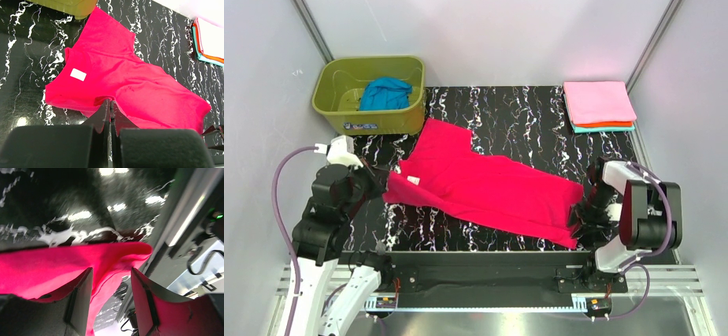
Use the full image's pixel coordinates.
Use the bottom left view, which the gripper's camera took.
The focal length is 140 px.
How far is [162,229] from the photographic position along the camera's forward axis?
0.172 m

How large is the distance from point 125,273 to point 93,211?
0.108m

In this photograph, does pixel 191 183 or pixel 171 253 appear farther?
pixel 171 253

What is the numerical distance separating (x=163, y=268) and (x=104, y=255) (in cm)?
17.0

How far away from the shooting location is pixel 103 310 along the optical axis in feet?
1.271

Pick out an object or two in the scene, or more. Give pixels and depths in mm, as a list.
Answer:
- red hem [115,262]: 161 mm

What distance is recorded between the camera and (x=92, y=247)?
13.1 cm

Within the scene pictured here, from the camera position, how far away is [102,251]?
14.1 cm

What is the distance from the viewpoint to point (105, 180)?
84mm

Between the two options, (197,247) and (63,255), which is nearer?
(63,255)

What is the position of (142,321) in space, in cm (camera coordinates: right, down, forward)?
(2.1, 5.0, 9.9)

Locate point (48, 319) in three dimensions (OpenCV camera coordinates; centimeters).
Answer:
(-2.6, 2.6, 5.4)

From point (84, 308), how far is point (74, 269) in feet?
0.163

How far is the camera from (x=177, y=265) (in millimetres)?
296

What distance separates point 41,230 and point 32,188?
1.21 inches

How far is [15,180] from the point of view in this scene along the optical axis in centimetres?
6.7

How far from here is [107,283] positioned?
195 mm

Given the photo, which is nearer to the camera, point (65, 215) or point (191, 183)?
point (65, 215)
